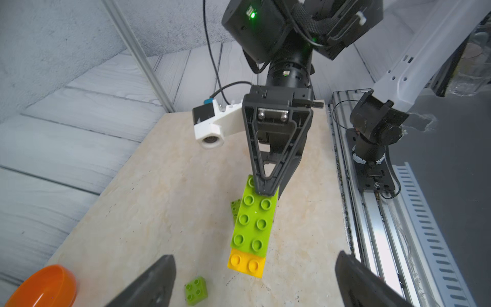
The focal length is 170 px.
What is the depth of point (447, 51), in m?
0.25
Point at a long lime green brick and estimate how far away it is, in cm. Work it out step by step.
Location: (253, 226)
Edges: (238, 212), (272, 220)
Span in pixels = √((272 - 238)² + (220 - 212)²) = 35 px
True span ≈ 3.1 cm
Depth = focal length × true span / span in pixels = 170 × 3.1 / 35 = 15.1 cm
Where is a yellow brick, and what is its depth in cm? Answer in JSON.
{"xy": [247, 262], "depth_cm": 14.7}
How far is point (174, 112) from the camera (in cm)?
79.5
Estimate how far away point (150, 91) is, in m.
0.70
